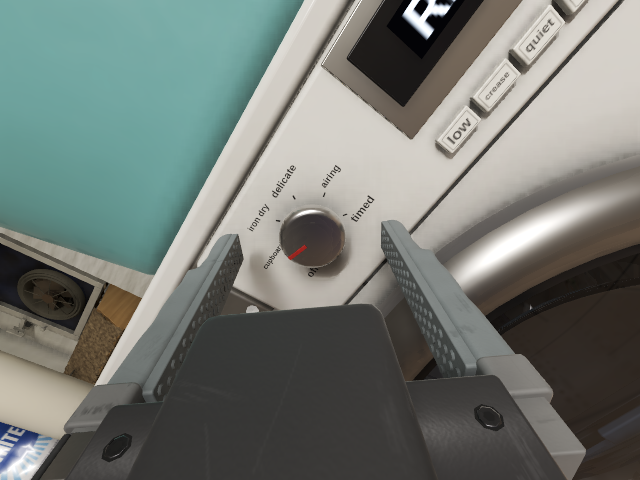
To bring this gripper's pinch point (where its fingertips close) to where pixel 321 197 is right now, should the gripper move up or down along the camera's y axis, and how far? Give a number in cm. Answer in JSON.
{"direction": "up", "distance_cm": 2.7}

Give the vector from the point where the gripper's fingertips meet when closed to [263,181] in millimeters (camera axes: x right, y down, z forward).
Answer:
(-29, -36, 9)

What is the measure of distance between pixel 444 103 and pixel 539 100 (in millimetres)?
56

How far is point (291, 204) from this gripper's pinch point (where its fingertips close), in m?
0.031

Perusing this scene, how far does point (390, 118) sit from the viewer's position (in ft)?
0.535

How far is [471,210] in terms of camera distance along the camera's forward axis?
0.637 ft

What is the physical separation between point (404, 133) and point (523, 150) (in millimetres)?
77

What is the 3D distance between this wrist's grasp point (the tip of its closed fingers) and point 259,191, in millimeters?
46

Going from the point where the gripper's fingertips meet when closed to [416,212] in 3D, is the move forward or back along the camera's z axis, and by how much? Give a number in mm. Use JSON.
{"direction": "forward", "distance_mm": 21}

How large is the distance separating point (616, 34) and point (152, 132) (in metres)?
0.309

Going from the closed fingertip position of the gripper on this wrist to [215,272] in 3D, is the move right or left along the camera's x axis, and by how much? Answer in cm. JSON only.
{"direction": "left", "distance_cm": 4.0}

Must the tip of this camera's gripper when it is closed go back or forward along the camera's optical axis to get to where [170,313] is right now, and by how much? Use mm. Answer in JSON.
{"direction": "back", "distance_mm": 65}

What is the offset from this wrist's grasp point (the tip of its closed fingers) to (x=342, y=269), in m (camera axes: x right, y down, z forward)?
(0.021, 0.021, 0.038)

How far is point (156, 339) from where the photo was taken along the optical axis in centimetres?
9.1

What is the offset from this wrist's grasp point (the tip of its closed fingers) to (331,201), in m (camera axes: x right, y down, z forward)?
(0.013, -0.025, 0.016)

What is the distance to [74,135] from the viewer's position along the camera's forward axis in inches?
9.44

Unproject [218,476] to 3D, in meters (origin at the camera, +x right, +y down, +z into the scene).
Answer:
(-0.010, 0.023, 0.028)

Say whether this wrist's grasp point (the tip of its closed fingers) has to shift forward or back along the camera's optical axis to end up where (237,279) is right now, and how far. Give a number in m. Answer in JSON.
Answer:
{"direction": "forward", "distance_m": 0.039}

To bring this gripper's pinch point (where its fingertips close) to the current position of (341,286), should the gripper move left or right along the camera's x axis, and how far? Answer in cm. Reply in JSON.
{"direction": "right", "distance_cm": 2.1}

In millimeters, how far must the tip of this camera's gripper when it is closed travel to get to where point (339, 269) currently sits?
47
